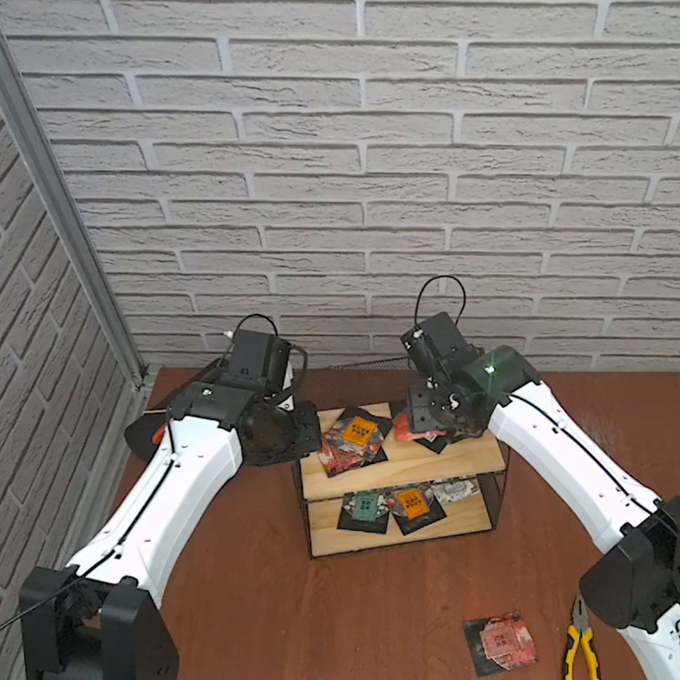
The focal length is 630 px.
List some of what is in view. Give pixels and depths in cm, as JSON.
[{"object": "red tea bag", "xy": [500, 643], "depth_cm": 88.4}, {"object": "red tea bag", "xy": [335, 460], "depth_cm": 88.3}, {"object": "orange tea bag lower shelf", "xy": [414, 509], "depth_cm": 100.5}, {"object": "silver tea bag lower shelf", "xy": [447, 491], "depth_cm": 102.9}, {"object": "yellow black combination pliers", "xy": [580, 633], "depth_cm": 89.0}, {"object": "black wire wooden shelf", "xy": [372, 480], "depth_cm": 87.8}]
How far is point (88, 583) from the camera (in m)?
0.454
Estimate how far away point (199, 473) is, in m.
0.540
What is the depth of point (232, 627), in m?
0.904
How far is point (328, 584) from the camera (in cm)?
95.0
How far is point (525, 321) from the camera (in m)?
1.179
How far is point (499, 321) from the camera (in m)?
1.177
